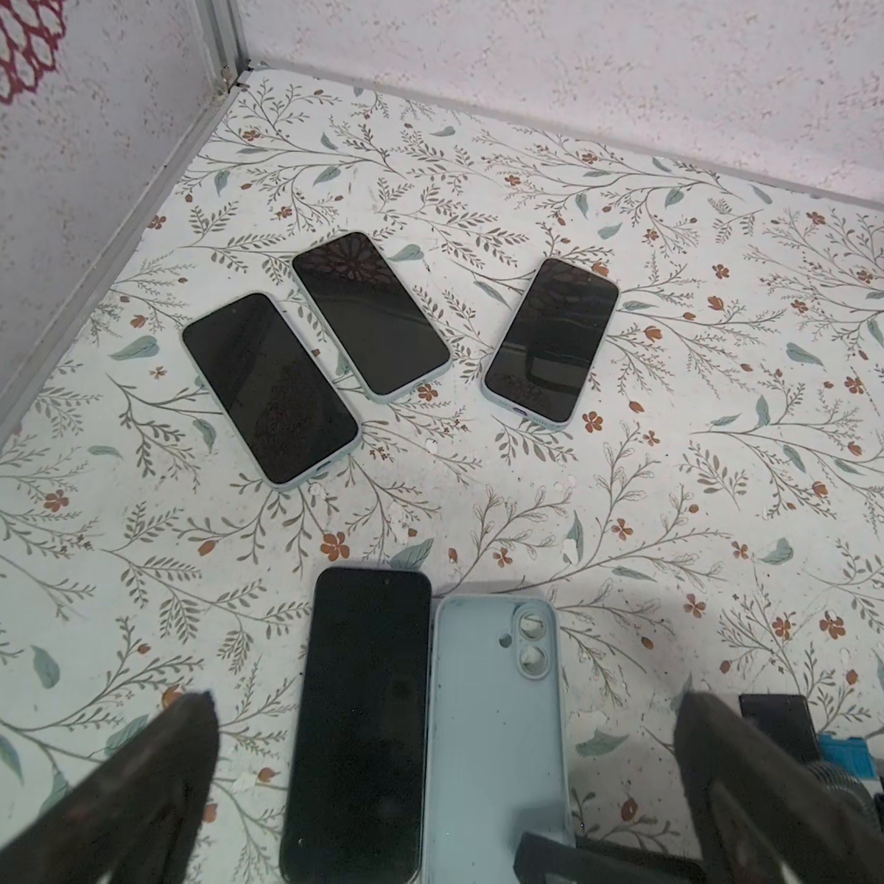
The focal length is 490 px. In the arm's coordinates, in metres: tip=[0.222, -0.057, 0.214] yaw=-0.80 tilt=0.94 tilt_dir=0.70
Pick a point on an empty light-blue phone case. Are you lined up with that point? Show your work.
Empty light-blue phone case: pixel (496, 728)
Where the gripper would land if lowered straight down: (407, 715)
Error right in the image ≈ 0.052 m
Error up in the image ≈ -0.007 m
Image right, in the arm's axes = (cos(yaw), sin(yaw)) = (cos(-0.80), sin(-0.80)) = (0.697, -0.717)
Image up, in the arm's axes = (-sin(yaw), cos(yaw)) = (0.717, 0.697)
Move = error right × image right + error up × image up = 0.052 × (0.697, -0.717) + (-0.007) × (0.717, 0.697) = (0.031, -0.042) m
Target = tip + move = (0.222, -0.057) + (0.031, -0.042) = (0.253, -0.099) m
Length of the move = √(0.031² + (-0.042)²) = 0.052 m
Lined up (within 0.02 m)? 0.052 ≥ 0.02, so no
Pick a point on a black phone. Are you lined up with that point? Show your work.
Black phone: pixel (354, 728)
Where the gripper would land if lowered straight down: (407, 715)
Error right in the image ≈ -0.029 m
Error up in the image ≈ -0.005 m
Image right, in the arm's axes = (cos(yaw), sin(yaw)) = (cos(-0.80), sin(-0.80)) = (0.697, -0.717)
Image up, in the arm's axes = (-sin(yaw), cos(yaw)) = (0.717, 0.697)
Move = error right × image right + error up × image up = -0.029 × (0.697, -0.717) + (-0.005) × (0.717, 0.697) = (-0.024, 0.017) m
Target = tip + move = (0.222, -0.057) + (-0.024, 0.017) = (0.198, -0.040) m
Length of the move = √((-0.024)² + 0.017²) = 0.029 m
Lined up (within 0.02 m)? 0.029 ≥ 0.02, so no
